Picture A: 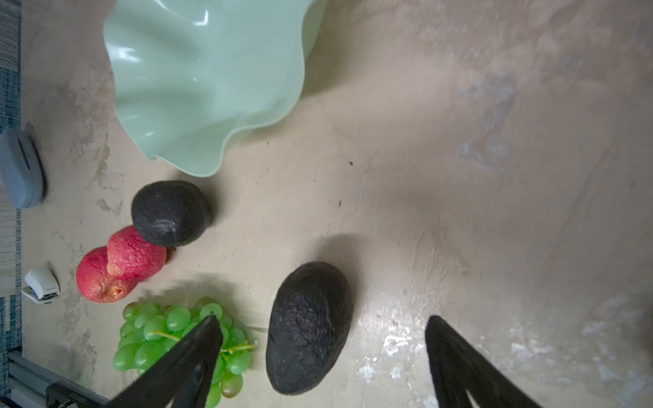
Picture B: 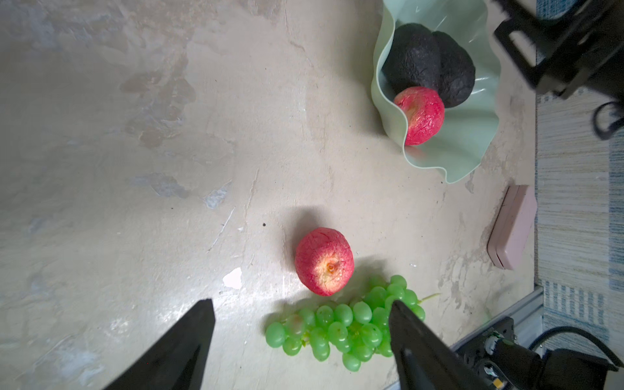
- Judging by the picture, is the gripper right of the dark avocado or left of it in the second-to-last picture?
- Right.
